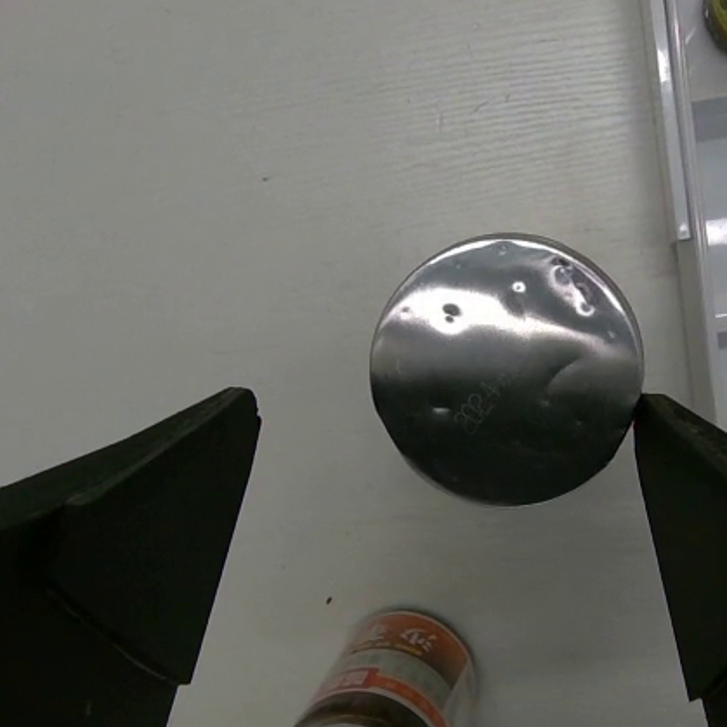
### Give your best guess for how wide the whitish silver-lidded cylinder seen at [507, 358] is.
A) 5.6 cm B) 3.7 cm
A

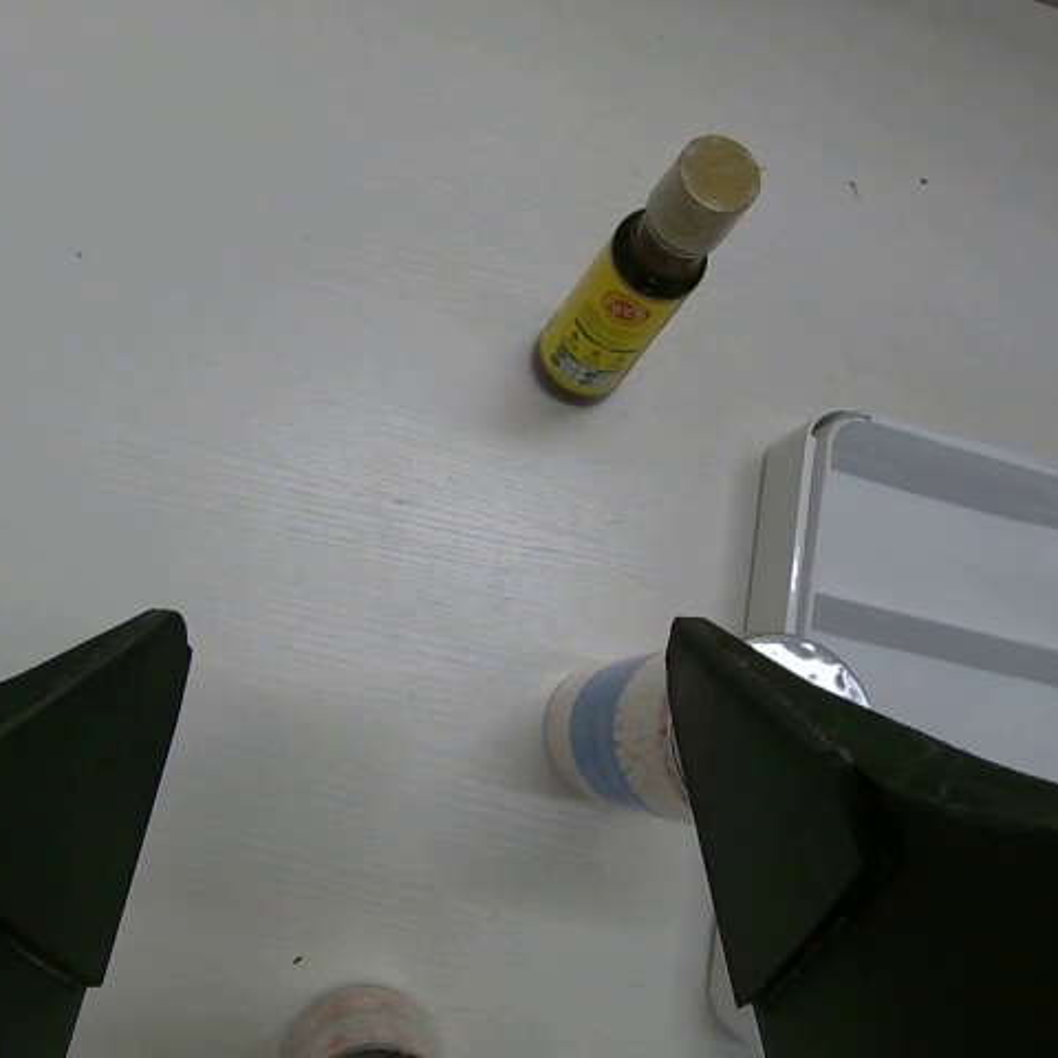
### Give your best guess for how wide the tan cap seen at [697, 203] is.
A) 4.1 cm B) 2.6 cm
B

